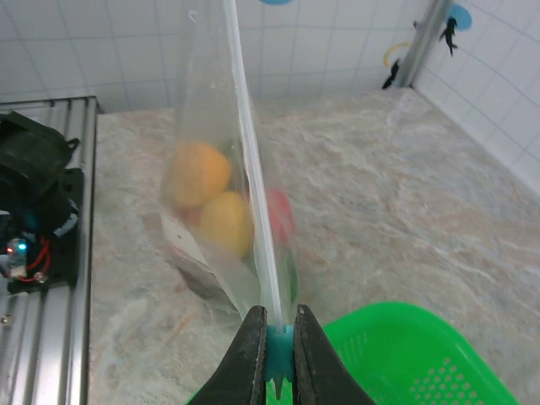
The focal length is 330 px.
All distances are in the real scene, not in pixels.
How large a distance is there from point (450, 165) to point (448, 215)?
135 mm

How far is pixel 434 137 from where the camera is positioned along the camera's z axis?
671 millimetres

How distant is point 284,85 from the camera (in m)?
0.761

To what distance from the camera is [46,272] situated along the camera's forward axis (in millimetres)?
382

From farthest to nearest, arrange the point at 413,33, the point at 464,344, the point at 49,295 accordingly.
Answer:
the point at 413,33 > the point at 49,295 > the point at 464,344

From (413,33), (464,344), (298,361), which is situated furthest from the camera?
(413,33)

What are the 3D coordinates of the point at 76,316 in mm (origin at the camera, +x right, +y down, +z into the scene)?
(-218, 126, 361)

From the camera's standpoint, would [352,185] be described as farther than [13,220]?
Yes

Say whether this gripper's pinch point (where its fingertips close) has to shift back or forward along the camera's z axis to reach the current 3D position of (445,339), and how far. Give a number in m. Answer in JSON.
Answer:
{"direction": "forward", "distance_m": 0.194}

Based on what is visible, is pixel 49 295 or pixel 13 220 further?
pixel 13 220

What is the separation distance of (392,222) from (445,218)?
0.303 feet

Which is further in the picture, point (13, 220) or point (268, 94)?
point (268, 94)

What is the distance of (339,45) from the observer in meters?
0.732

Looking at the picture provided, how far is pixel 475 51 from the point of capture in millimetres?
676

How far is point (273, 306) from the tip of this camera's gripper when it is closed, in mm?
5

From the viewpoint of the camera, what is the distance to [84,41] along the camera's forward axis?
56.8 centimetres

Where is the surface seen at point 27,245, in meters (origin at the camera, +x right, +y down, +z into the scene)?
(-0.297, 0.051, 0.394)

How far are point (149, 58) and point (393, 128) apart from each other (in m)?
0.500

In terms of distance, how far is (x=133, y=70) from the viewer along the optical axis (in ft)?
2.069

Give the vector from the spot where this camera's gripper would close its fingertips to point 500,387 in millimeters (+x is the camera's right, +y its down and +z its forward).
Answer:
(179, 112, 165)

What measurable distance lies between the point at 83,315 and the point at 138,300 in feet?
0.194

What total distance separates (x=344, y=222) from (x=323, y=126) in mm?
245

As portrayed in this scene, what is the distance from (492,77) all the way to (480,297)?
18.43 inches

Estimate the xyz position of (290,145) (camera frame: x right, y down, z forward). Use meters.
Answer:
(0.032, -0.105, 0.605)

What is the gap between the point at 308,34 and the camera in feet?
2.259

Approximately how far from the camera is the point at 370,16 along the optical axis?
0.703 metres

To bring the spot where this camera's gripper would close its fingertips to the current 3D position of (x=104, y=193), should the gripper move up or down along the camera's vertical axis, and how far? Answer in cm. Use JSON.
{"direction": "up", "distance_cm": 4.9}
